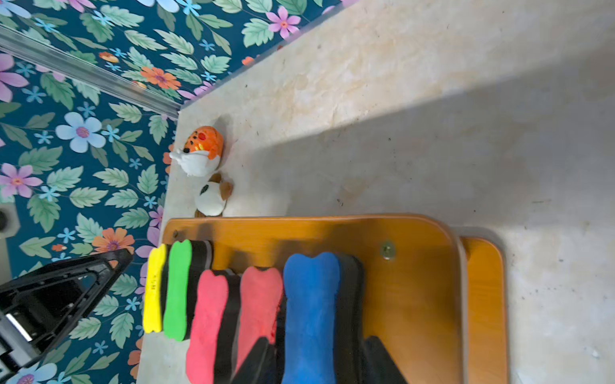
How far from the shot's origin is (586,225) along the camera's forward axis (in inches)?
7.32

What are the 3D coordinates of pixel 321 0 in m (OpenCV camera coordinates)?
(0.022, -0.278, 0.423)

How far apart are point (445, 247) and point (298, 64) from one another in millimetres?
395

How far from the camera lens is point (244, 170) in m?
0.480

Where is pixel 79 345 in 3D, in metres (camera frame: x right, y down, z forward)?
(-0.537, 0.338, 0.627)

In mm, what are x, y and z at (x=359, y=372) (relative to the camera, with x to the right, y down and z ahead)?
(23, 74, 116)

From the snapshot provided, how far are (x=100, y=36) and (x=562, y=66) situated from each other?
736 mm

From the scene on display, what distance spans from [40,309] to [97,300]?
38 millimetres

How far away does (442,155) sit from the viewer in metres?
0.260

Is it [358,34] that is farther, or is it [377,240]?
[358,34]

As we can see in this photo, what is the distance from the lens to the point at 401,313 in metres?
0.115

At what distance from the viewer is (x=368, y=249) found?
132 mm

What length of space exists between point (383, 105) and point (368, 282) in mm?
237

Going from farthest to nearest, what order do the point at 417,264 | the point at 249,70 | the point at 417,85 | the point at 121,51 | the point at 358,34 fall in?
the point at 121,51 → the point at 249,70 → the point at 358,34 → the point at 417,85 → the point at 417,264

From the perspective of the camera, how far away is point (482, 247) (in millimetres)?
218

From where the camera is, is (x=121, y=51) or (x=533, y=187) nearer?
(x=533, y=187)

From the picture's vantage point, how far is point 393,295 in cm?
11.9

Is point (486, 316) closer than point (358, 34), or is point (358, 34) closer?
point (486, 316)

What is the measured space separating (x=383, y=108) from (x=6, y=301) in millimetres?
383

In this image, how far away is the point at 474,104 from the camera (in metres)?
0.250

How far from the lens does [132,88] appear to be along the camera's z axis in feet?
2.356

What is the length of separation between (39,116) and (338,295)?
2.659 ft

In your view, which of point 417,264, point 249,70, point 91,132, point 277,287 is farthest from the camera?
point 91,132
